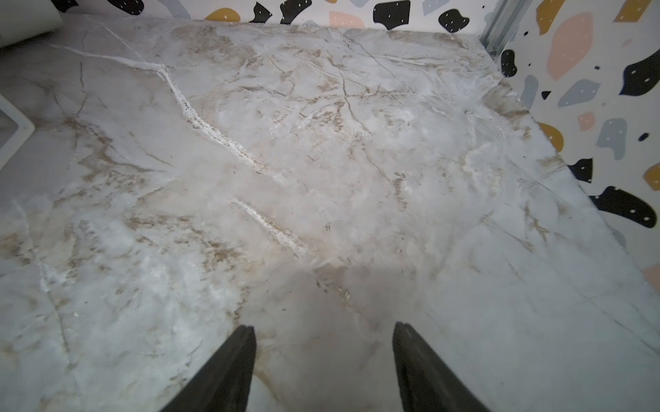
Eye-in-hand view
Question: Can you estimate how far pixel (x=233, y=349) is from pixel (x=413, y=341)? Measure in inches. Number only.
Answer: 2.5

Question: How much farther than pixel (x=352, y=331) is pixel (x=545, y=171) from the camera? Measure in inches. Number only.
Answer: 3.0

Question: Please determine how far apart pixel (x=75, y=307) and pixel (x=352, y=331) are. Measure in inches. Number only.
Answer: 6.4

